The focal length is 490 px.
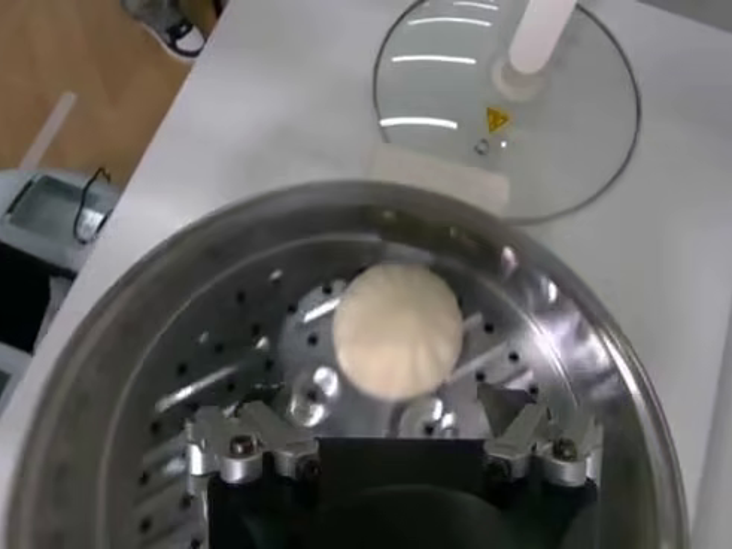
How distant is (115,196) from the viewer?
106.0cm

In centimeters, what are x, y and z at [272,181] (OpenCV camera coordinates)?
(-9.4, -9.3, 49.0)

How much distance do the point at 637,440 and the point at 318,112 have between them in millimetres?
417

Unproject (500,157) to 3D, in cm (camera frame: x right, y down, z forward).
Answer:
(13.6, -11.9, 49.7)

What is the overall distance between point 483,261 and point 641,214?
28.9cm

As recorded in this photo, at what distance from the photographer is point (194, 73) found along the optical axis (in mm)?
520

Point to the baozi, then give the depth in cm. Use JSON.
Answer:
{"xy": [395, 331], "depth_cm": 25.8}

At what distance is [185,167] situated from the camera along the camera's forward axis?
0.49m

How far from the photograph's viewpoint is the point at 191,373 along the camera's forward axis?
29.2 cm

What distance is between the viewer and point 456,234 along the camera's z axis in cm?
27.2

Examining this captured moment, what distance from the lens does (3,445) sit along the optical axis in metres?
0.42

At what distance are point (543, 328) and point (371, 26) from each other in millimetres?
405

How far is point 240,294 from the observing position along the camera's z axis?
304mm

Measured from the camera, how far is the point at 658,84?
1.716 feet

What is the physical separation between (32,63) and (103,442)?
1550 mm

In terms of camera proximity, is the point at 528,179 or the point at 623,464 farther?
the point at 528,179

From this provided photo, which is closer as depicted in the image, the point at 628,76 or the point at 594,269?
the point at 594,269

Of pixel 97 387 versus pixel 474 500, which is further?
pixel 97 387
